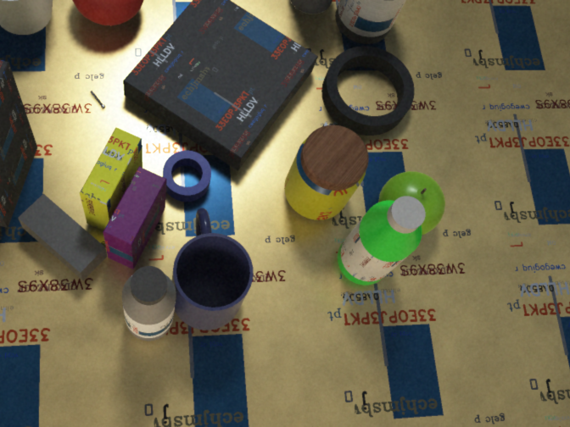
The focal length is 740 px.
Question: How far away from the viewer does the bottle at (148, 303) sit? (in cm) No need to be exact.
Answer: 60 cm

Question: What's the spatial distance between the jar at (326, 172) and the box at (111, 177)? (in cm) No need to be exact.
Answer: 20 cm

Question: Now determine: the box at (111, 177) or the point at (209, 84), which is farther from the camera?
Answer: the point at (209, 84)

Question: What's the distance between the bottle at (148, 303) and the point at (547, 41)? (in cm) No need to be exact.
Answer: 60 cm

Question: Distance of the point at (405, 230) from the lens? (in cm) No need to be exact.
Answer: 64 cm

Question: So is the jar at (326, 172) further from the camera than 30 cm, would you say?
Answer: yes

